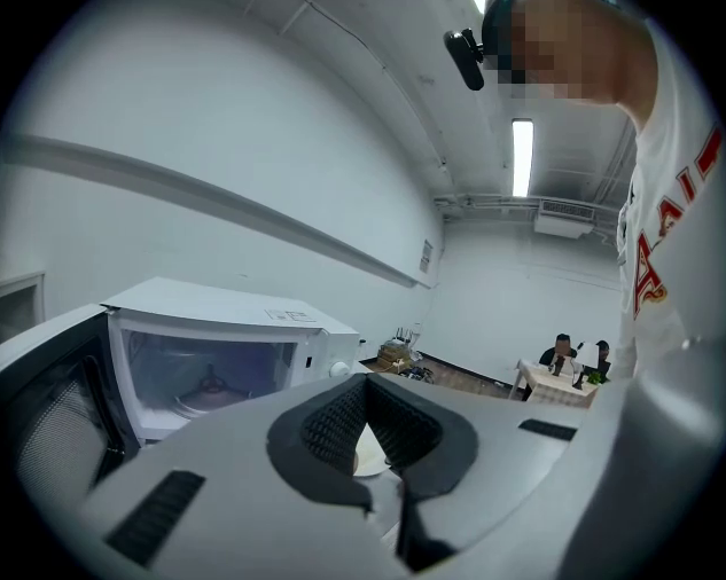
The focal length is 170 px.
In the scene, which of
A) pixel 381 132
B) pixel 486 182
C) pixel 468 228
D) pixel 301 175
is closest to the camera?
pixel 301 175

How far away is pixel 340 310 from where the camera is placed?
1886mm

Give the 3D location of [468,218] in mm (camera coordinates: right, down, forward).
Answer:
(2269, -1549, 3233)

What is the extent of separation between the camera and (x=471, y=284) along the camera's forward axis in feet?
10.160

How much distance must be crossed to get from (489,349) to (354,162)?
3610 millimetres

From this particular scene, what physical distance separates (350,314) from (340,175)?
1463 mm

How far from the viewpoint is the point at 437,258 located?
135.65 inches

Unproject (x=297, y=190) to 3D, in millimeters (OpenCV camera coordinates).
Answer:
(-485, -738, 1138)

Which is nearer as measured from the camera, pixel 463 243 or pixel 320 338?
pixel 320 338

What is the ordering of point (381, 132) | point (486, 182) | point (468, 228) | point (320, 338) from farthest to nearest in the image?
1. point (468, 228)
2. point (486, 182)
3. point (381, 132)
4. point (320, 338)

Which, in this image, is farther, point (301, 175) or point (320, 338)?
point (301, 175)

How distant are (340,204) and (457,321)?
120.05 inches

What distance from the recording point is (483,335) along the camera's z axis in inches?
111.41

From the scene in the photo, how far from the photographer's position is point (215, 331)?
0.655 ft

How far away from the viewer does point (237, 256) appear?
1.060m

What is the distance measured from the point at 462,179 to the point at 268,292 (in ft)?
10.671

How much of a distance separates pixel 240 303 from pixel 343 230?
4.395 ft

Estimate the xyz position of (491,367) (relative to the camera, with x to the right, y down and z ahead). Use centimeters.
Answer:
(239.2, 144.6, 263.0)

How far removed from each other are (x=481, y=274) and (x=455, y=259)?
0.606 m

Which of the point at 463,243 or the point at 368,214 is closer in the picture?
the point at 368,214

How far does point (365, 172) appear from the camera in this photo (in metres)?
1.575

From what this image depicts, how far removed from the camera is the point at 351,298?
1987mm

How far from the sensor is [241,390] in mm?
305
